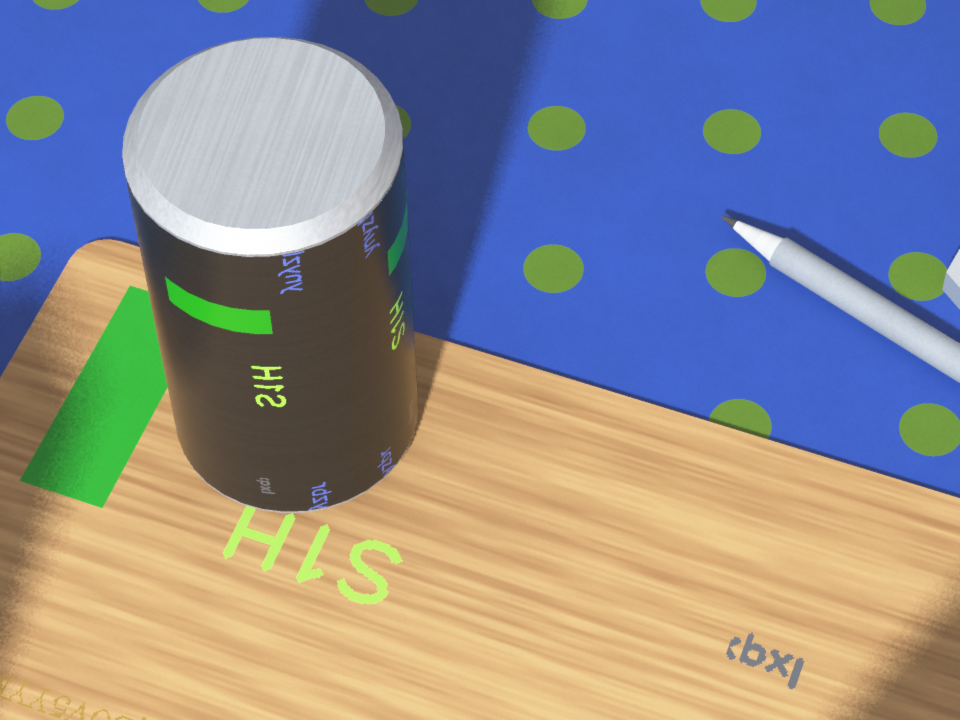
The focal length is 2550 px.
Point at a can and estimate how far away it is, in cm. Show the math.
Position in the image: (278, 268)
Endpoints: (150, 300), (409, 248)
Size in the image = sqrt((409 - 150)^2 + (300 - 248)^2) = 264 px
True size: about 6.5 cm
Depth = focal length * true size / size in the image = 2550 * 6.5 / 264 = 62.8 cm
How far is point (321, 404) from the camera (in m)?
0.64
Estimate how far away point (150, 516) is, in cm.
68.1
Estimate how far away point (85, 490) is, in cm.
68.5
